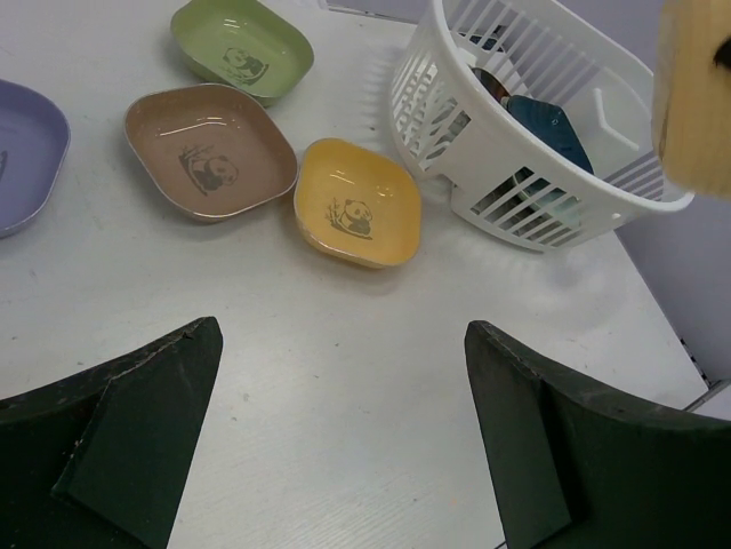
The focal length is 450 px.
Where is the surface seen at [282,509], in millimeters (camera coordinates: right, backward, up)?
(-58, -347, -179)

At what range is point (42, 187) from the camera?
366 millimetres

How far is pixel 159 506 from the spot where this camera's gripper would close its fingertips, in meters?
0.07

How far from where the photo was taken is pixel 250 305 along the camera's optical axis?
1.332ft

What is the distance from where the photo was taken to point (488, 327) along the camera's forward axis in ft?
0.42

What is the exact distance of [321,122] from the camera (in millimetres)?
543

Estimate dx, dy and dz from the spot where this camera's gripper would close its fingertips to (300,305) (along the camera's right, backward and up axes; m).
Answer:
(-0.048, -0.278, -0.009)

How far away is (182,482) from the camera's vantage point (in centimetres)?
12.1

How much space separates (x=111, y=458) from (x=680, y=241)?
32.85 inches

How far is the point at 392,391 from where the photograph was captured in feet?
1.41

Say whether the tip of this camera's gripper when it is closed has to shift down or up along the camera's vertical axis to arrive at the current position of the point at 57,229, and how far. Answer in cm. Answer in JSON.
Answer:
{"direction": "up", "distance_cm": 5.7}

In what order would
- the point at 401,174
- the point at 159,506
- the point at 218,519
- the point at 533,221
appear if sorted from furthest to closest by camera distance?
the point at 533,221, the point at 401,174, the point at 218,519, the point at 159,506

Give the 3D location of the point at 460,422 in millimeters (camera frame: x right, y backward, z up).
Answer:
(104, -449, -144)

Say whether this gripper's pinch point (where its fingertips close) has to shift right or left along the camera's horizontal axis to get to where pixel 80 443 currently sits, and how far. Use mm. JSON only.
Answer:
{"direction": "left", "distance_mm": 43}

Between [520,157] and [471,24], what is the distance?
304mm

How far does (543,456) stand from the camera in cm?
8.6

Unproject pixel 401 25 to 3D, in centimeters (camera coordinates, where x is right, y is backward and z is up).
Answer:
(7.1, -71.3, 40.5)

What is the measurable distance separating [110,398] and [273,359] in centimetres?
31.3

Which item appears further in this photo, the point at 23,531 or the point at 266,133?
the point at 266,133

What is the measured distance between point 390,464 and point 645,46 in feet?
2.44

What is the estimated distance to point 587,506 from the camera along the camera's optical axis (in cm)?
7.0

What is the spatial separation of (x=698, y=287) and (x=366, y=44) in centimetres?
63.2

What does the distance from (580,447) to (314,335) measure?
14.11 inches

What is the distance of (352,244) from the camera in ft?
1.58

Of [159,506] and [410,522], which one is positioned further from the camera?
[410,522]

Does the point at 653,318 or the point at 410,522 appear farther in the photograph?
the point at 653,318

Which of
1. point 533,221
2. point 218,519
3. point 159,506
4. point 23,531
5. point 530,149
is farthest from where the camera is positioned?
point 533,221
